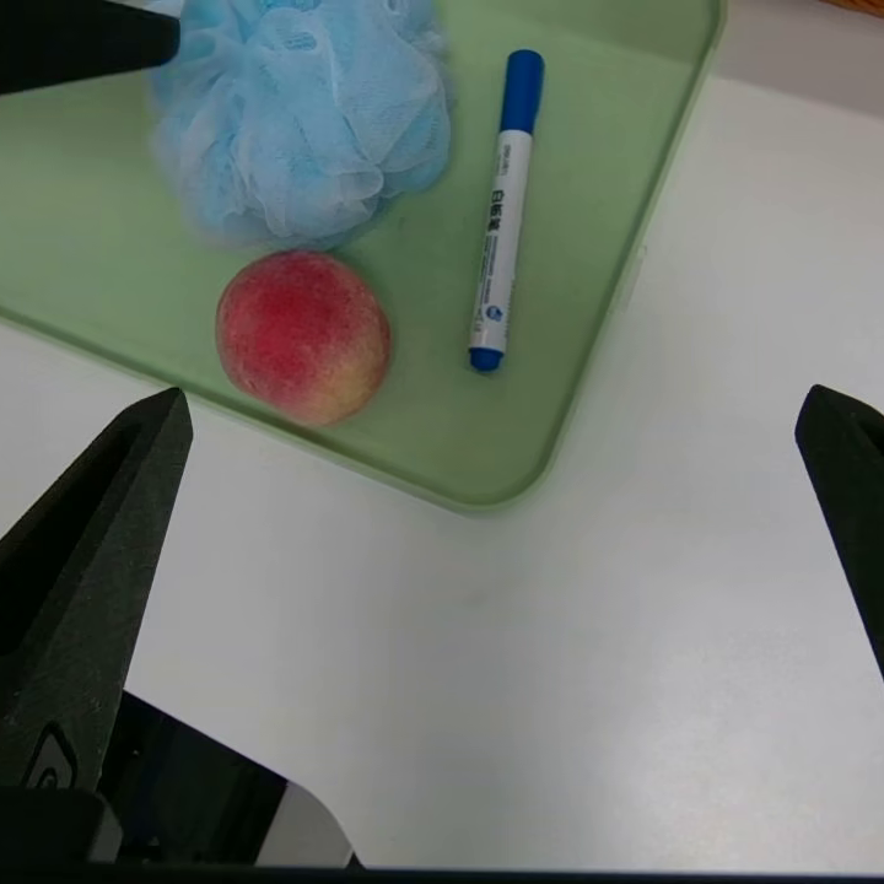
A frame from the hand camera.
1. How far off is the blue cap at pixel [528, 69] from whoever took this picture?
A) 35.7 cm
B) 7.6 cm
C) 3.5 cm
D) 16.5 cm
A
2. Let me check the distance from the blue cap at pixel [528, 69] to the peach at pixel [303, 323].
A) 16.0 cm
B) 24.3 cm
A
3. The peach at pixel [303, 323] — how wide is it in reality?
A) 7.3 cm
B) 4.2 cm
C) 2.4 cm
A
